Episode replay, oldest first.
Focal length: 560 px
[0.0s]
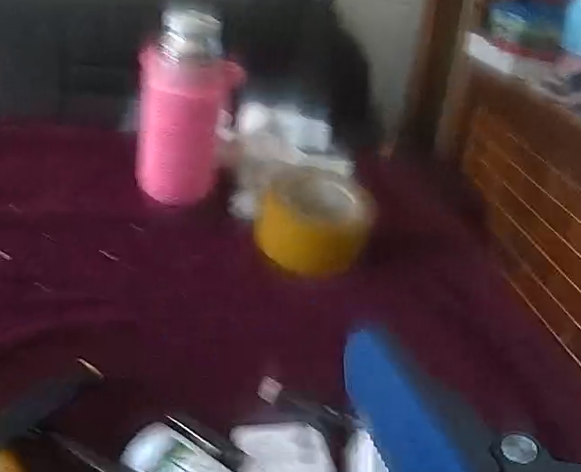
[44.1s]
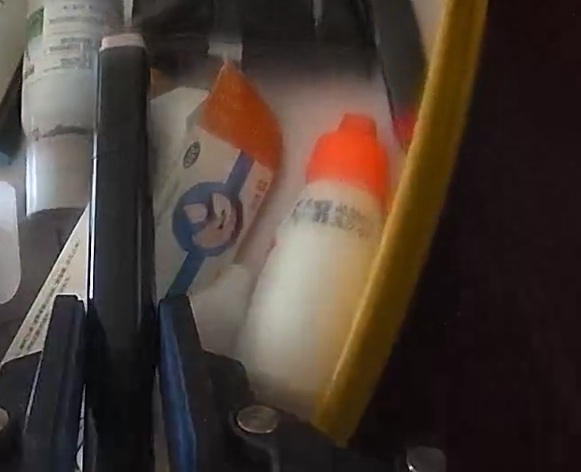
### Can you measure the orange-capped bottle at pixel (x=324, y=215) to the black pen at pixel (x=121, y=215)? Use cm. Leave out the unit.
4.6

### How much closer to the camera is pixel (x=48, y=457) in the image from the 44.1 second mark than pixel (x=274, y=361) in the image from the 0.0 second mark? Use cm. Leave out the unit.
31.3

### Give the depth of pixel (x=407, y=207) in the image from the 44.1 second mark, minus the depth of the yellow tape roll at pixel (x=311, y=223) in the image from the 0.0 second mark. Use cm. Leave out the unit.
-36.8

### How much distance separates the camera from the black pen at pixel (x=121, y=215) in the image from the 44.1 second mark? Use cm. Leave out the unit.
12.3

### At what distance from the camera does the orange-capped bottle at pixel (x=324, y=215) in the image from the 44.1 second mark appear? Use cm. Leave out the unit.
12.4

